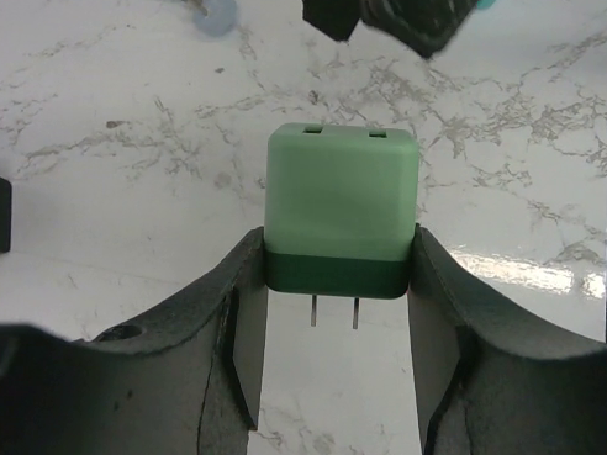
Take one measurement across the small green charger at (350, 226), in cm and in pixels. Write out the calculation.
Real span: about 3.9 cm
Edge pixels: (266, 221), (414, 230)
Span in the image = sqrt((414 - 266)^2 + (230 - 221)^2) = 148 px
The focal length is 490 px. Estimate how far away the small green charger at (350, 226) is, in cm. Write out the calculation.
Distance = focal length * real span / span in the image = 490 * 3.9 / 148 = 12.9 cm
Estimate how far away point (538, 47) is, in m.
0.386
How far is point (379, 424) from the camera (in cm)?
30.6
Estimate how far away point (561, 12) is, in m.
0.396
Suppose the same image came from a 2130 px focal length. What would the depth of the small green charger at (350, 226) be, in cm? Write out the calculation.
Distance = focal length * real span / span in the image = 2130 * 3.9 / 148 = 56.1 cm
